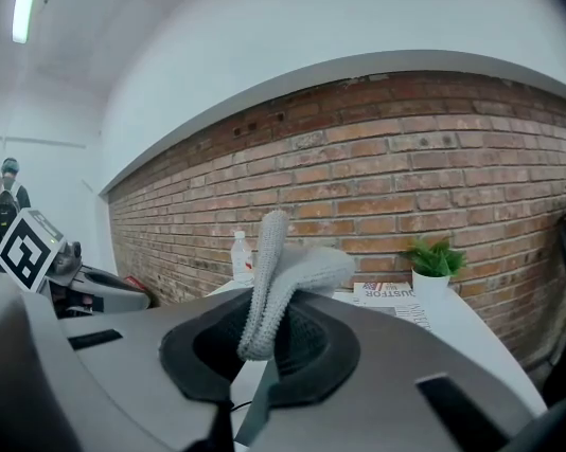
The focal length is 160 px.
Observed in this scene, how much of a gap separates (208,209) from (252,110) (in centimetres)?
47.9

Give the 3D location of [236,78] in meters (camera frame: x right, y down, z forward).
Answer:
(-0.142, -0.489, 0.388)

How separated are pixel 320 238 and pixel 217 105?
23.10 inches

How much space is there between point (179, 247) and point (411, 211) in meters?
1.06

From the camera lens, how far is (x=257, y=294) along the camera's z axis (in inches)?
3.55

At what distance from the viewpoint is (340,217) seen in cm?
49.0

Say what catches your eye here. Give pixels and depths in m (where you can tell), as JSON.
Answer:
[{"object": "water bottle", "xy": [241, 253]}, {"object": "brick wall", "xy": [402, 167], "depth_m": 0.405}, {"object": "white table", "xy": [485, 353]}]

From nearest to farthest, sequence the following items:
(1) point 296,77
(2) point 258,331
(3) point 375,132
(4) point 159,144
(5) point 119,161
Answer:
(2) point 258,331, (1) point 296,77, (3) point 375,132, (4) point 159,144, (5) point 119,161

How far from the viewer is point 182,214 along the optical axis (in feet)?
2.50

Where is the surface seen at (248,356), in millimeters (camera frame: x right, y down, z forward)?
(-19, 79, 82)

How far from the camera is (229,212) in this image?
0.64 metres

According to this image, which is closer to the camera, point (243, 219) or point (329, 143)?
point (329, 143)

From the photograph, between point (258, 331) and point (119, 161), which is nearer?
point (258, 331)

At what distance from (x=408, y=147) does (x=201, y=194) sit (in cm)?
83.2

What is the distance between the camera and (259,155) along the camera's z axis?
56.0 cm

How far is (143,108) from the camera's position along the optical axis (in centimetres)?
58.3

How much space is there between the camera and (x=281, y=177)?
541mm

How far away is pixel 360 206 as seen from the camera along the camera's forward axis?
46.5 centimetres
